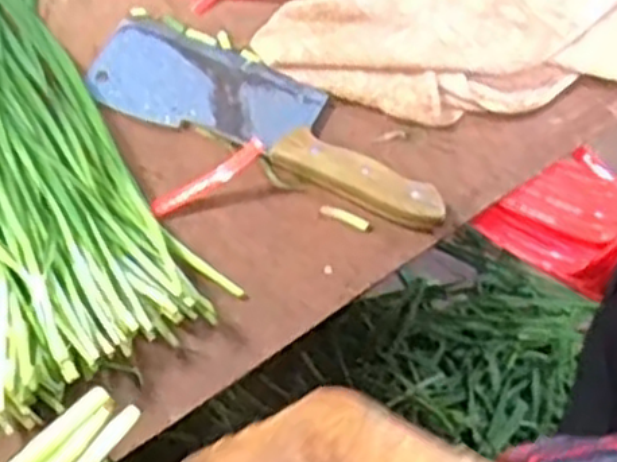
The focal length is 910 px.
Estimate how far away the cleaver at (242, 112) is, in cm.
65.0
